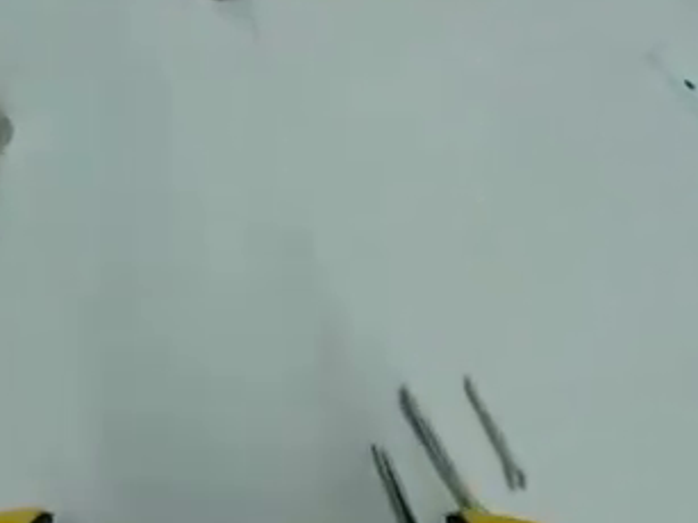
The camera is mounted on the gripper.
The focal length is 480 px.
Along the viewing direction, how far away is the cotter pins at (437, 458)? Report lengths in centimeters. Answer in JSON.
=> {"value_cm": 13.6}
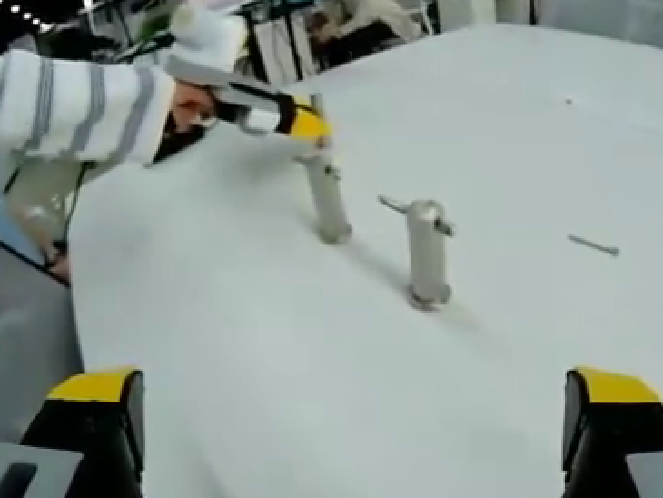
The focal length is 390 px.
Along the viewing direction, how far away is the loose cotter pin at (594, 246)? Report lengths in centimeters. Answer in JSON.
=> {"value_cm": 22.3}
